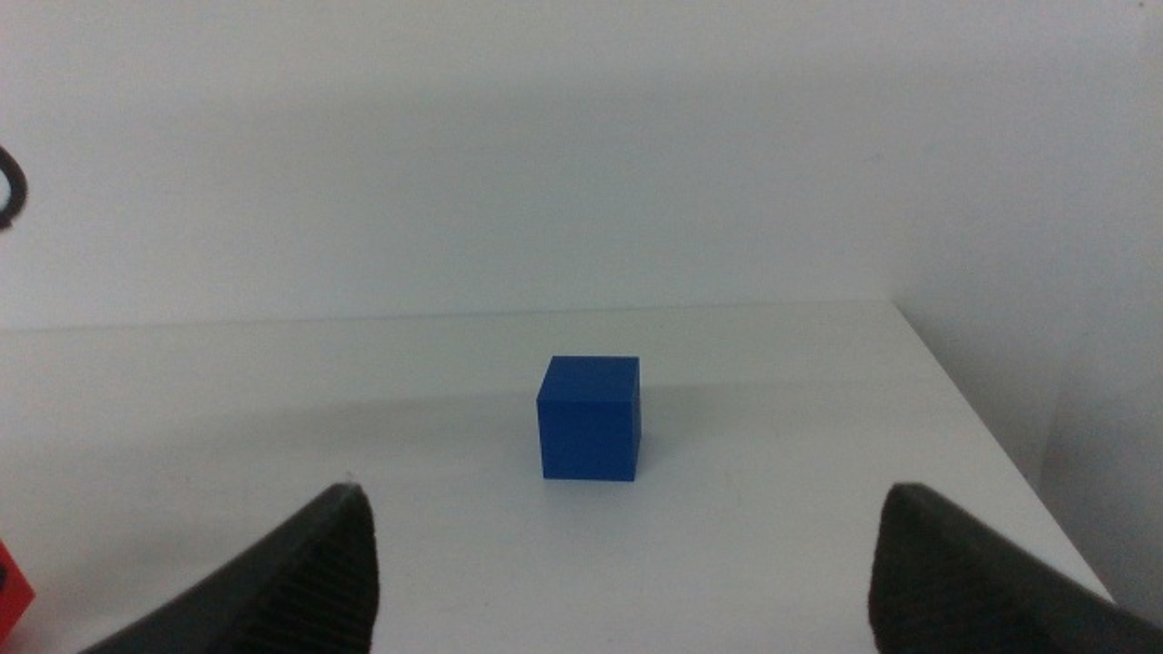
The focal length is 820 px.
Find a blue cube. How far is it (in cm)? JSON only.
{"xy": [589, 416], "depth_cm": 42.6}
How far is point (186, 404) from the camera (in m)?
0.551
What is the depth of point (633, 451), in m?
0.438
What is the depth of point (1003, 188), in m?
0.604
